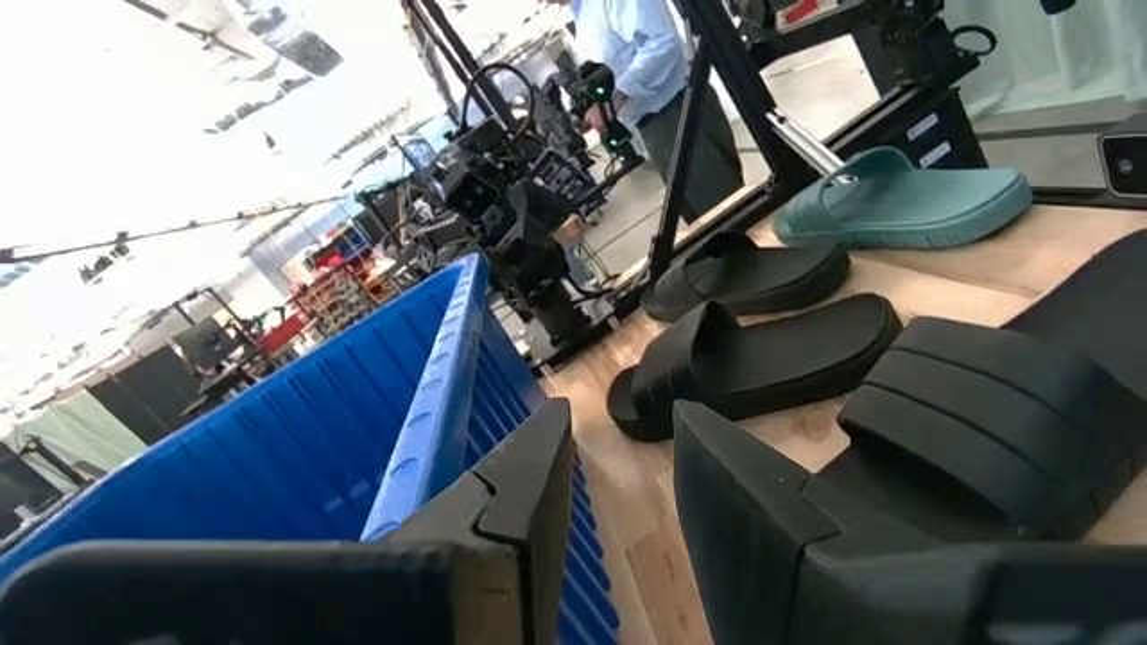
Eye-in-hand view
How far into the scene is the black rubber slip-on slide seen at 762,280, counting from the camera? 55.5 cm
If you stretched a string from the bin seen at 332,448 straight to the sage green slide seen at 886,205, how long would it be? 59.1 cm
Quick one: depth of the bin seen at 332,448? 59.9 cm
